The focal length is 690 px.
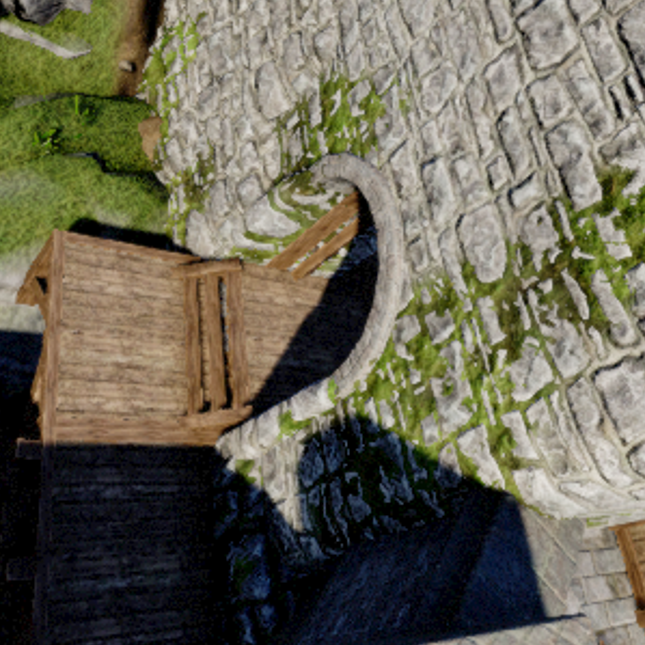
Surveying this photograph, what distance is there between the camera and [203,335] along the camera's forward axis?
11275 millimetres

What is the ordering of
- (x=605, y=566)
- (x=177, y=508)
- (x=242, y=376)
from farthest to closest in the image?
(x=242, y=376)
(x=177, y=508)
(x=605, y=566)

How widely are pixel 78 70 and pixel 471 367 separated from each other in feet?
32.1

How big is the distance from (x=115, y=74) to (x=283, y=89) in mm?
4147

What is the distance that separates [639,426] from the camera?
5.56 m

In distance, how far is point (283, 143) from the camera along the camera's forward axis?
10.7 metres

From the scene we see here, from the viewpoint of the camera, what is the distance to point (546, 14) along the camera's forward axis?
263 inches

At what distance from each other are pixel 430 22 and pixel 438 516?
18.8 ft

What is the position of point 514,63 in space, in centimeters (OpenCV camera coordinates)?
(201, -273, 696)

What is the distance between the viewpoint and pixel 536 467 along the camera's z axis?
6.36 meters

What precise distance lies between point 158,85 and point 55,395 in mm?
6469

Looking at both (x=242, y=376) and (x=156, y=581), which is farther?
(x=242, y=376)

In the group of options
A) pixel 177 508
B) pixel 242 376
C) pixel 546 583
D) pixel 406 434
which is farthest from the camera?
pixel 242 376

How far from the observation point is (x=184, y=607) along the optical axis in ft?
31.3

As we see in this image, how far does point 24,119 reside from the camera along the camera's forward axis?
38.8ft

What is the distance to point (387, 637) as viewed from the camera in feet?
20.7

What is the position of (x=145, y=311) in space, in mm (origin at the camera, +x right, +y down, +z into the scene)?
(-2738, -208, 10816)

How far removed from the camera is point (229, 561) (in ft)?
31.8

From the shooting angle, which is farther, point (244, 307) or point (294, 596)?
point (244, 307)

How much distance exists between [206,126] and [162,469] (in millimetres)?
5749

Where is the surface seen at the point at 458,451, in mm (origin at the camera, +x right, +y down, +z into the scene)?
(1369, 1271, 7042)

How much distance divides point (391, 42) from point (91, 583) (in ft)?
25.8
